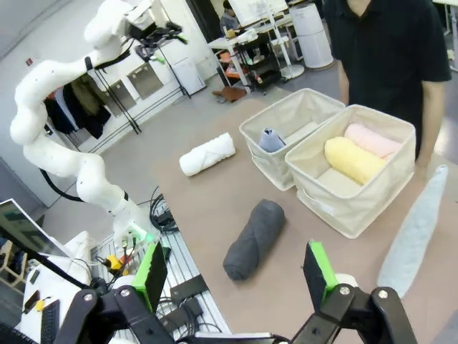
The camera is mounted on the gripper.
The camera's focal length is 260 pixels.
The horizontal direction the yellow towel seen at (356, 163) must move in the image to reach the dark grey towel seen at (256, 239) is left.
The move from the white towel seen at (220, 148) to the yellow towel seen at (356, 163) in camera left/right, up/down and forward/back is 13.9 inches right, 2.6 inches down and 12.8 inches back.
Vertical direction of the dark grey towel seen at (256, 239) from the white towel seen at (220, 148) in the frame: down
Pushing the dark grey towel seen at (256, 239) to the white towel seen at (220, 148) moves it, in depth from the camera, farther
